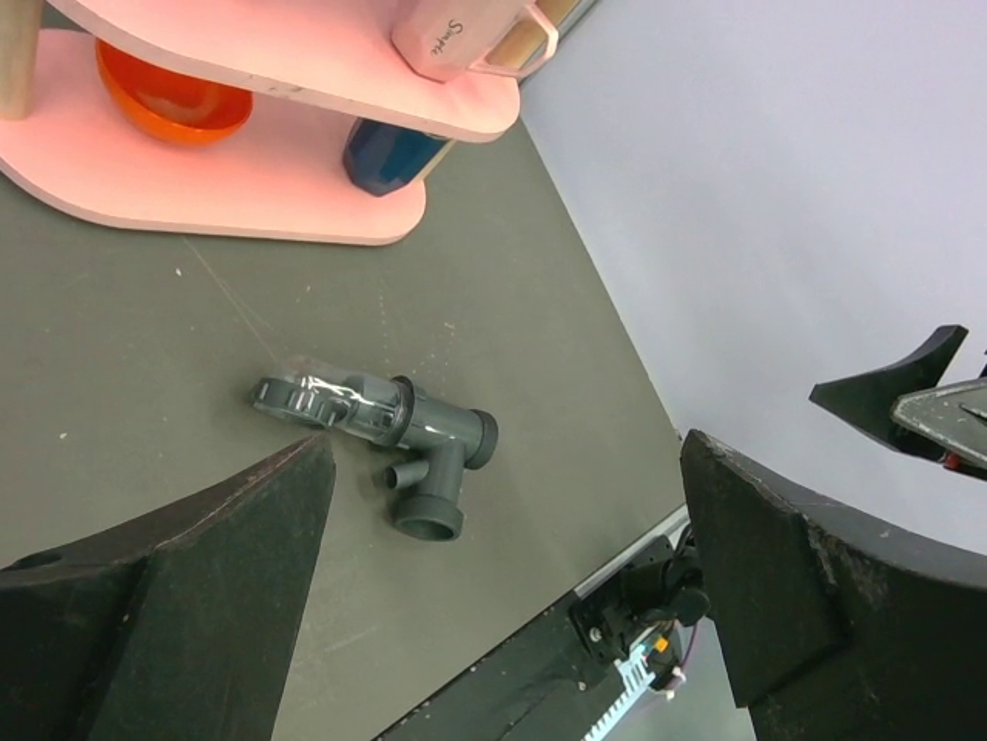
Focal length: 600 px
Ignoring sideways offset, the pinkish mug seen at x=448, y=37 is ahead of the fingertips along the tool axis by 395 mm.
The dark grey fitting seen at x=310, y=392 sits 347 mm from the gripper's fingertips.
The left/right gap between the gripper fingers and the pinkish mug seen at x=448, y=37 measures 45 mm to the left.
